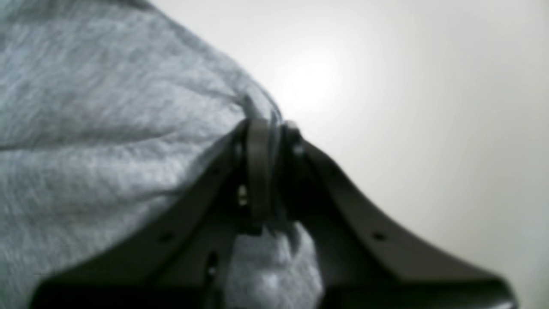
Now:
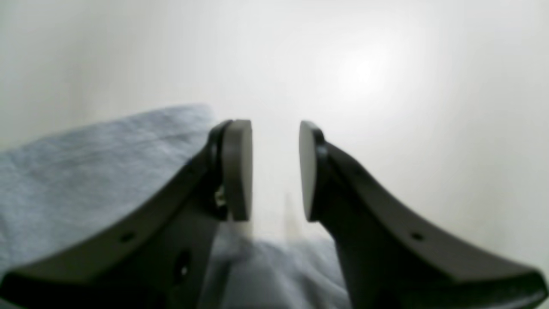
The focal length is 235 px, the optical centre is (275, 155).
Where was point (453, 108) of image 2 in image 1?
[423, 178]
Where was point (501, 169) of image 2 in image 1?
[473, 246]
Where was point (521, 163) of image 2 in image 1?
[490, 234]
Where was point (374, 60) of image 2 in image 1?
[325, 120]
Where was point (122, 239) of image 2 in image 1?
on the gripper
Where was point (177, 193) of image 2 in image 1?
on the gripper
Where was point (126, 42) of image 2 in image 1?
out of view
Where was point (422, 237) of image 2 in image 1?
on the gripper
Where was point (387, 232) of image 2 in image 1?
on the gripper
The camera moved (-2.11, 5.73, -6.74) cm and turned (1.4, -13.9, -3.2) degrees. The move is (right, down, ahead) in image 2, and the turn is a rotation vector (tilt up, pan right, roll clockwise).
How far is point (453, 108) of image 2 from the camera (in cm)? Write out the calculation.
Match in image 1: (423, 178)
Lens distortion: small
Corrected for the turn = (423, 178) rotated by (-1.4, 13.9, 3.2) degrees = (518, 201)
Disparity in y = 201 − 108 = 93 px
Pixels from centre = 201 − 155 = 46 px
Depth = (focal length × move down − pixels from centre × move ahead) / disparity = (235 × 5.73 − 46 × (-6.74)) / 93 = (1346.55 − (-310.04)) / 93 = 1656.59 / 93 = 17.8 cm
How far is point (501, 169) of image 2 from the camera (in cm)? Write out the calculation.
Match in image 1: (473, 246)
Lens distortion: small
Corrected for the turn = (473, 246) rotated by (-1.4, 13.9, 3.2) degrees = (594, 298)
Disparity in y = 298 − 169 = 129 px
Pixels from centre = 298 − 155 = 143 px
Depth = (focal length × move down − pixels from centre × move ahead) / disparity = (235 × 5.73 − 143 × (-6.74)) / 129 = (1346.55 − (-963.82)) / 129 = 2310.37 / 129 = 17.9 cm
